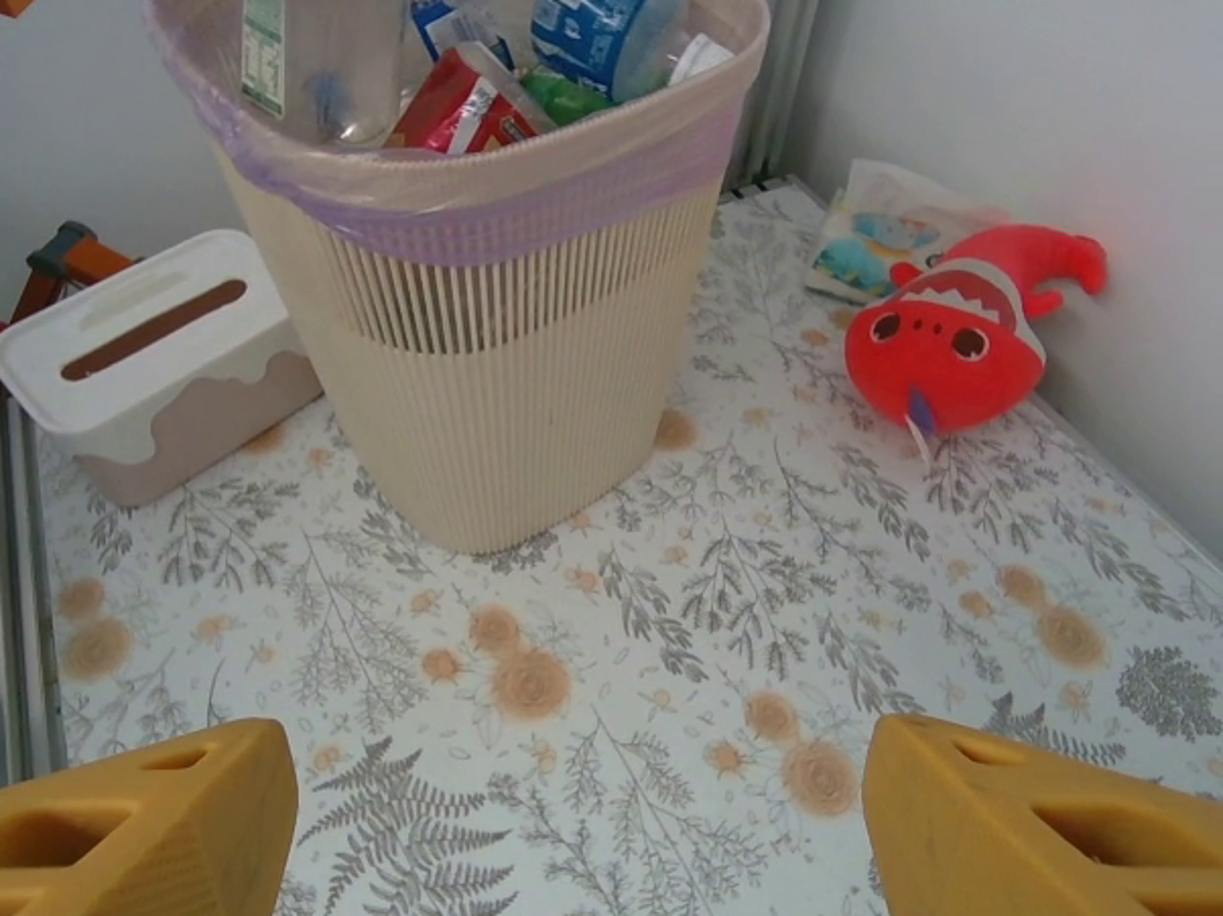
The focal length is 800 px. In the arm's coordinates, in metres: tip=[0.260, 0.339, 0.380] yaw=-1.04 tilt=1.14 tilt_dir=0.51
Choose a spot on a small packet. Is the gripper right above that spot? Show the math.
Small packet: at (472, 106)
Where the gripper would land: below the image
Offset right in the image ≈ -0.039 m
Offset up in the image ≈ 0.294 m
Image right, in the arm's axes = (cos(yaw), sin(yaw)) = (cos(-1.04), sin(-1.04)) = (0.506, -0.862)
Image up, in the arm's axes = (-sin(yaw), cos(yaw)) = (0.862, 0.506)
Move = offset right × image right + offset up × image up = -0.039 × (0.506, -0.862) + 0.294 × (0.862, 0.506) = (0.234, 0.182) m
New position = tip + move = (0.260, 0.339) + (0.234, 0.182) = (0.494, 0.521) m
Distance to move = √(0.234² + 0.182²) = 0.296 m
Lined up (within 0.02 m)? 0.296 ≥ 0.02, so no
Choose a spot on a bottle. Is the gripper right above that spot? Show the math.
Bottle: at (616, 35)
Where the gripper would land: below the image
Offset right in the image ≈ 0.023 m
Offset up in the image ≈ 0.343 m
Image right, in the arm's axes = (cos(yaw), sin(yaw)) = (cos(-1.04), sin(-1.04)) = (0.506, -0.862)
Image up, in the arm's axes = (-sin(yaw), cos(yaw)) = (0.862, 0.506)
Move = offset right × image right + offset up × image up = 0.023 × (0.506, -0.862) + 0.343 × (0.862, 0.506) = (0.307, 0.154) m
New position = tip + move = (0.260, 0.339) + (0.307, 0.154) = (0.567, 0.493) m
Distance to move = √(0.307² + 0.154²) = 0.343 m
Lined up (within 0.02 m)? 0.343 ≥ 0.02, so no
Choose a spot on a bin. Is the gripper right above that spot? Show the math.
Bin: at (488, 303)
Where the gripper would land: below the image
Offset right in the image ≈ -0.033 m
Offset up in the image ≈ 0.248 m
Image right, in the arm's axes = (cos(yaw), sin(yaw)) = (cos(-1.04), sin(-1.04)) = (0.506, -0.862)
Image up, in the arm's axes = (-sin(yaw), cos(yaw)) = (0.862, 0.506)
Move = offset right × image right + offset up × image up = -0.033 × (0.506, -0.862) + 0.248 × (0.862, 0.506) = (0.197, 0.154) m
New position = tip + move = (0.260, 0.339) + (0.197, 0.154) = (0.457, 0.493) m
Distance to move = √(0.197² + 0.154²) = 0.250 m
Lined up (within 0.02 m)? 0.250 ≥ 0.02, so no
